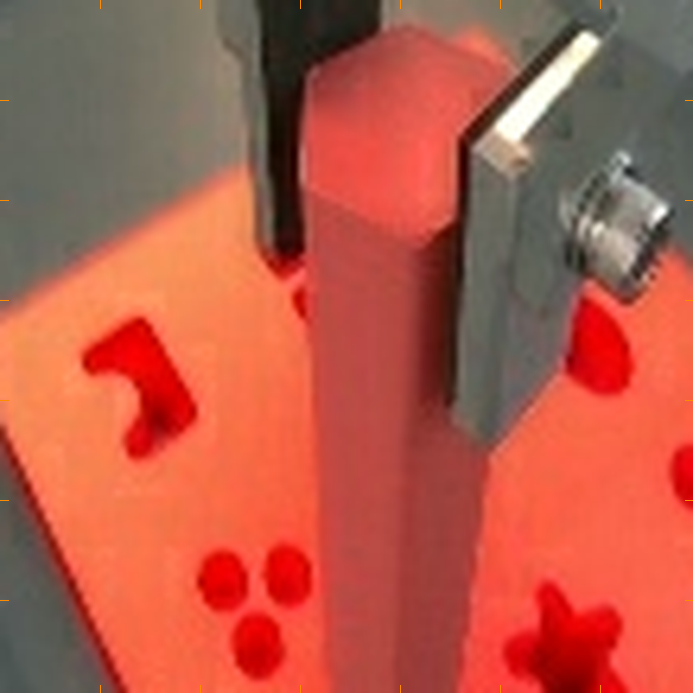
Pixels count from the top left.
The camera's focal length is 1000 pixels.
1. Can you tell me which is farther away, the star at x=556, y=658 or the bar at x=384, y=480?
the star
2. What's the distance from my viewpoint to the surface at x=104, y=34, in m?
around 0.495 m
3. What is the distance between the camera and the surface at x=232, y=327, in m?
around 0.347 m
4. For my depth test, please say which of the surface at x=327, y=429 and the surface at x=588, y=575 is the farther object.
the surface at x=588, y=575
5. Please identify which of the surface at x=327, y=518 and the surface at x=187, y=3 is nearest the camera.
the surface at x=327, y=518
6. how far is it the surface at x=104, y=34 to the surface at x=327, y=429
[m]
around 0.376 m
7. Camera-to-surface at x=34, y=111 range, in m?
around 0.468 m
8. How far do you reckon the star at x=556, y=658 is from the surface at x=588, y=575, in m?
around 0.024 m
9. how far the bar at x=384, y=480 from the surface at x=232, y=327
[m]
around 0.198 m
